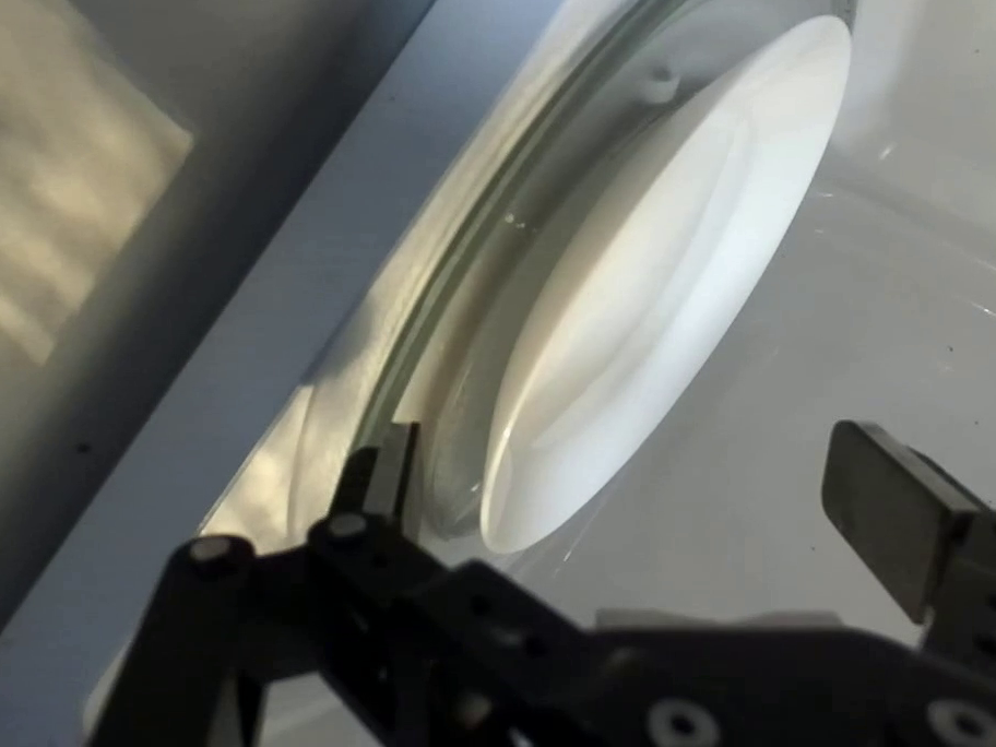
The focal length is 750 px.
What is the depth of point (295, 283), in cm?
15.6
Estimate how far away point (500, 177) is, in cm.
15.9
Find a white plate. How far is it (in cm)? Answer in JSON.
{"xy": [670, 253], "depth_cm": 27.2}
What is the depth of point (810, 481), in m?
0.369
